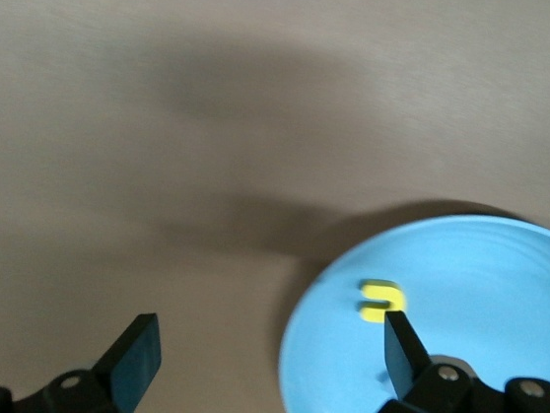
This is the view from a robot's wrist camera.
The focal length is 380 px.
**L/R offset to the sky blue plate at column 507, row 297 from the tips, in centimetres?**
13.1 centimetres to the right

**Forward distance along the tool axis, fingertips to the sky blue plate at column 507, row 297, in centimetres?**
5.1 centimetres

